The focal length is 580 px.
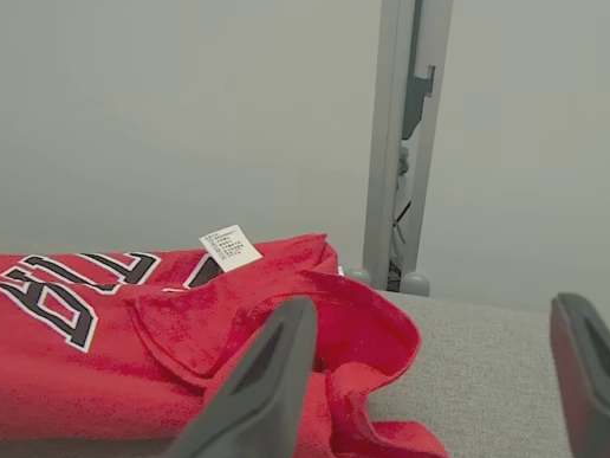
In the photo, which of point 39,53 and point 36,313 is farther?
point 39,53

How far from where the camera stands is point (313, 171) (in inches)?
28.30

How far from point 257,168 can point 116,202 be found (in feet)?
0.617

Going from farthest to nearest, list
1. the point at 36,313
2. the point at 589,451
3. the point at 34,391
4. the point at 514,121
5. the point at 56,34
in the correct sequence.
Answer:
the point at 56,34, the point at 514,121, the point at 36,313, the point at 34,391, the point at 589,451

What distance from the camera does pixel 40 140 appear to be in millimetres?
782

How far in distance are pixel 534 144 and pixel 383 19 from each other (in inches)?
8.65

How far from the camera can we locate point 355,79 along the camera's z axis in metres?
0.668

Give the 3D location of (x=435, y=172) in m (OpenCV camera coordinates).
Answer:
(0.156, -0.069, 0.695)

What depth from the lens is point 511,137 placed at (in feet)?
2.146

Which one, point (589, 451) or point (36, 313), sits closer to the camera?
point (589, 451)

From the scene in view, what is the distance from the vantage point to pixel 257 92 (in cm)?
69.9

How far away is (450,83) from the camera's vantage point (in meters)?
0.652

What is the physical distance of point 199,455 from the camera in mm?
75

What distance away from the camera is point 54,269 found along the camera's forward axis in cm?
35.1

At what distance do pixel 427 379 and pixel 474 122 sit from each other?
0.408 meters

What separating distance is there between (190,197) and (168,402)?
1.699ft

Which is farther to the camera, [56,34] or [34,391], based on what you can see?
[56,34]

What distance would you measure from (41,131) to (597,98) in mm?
652

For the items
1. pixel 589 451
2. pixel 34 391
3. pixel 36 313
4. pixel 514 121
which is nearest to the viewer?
pixel 589 451

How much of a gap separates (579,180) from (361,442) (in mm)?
519

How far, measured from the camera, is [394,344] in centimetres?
27.8

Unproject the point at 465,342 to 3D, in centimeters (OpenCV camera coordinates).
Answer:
(10.6, 7.6, 37.7)

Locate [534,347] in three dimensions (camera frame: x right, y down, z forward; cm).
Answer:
(15.6, 8.1, 37.7)
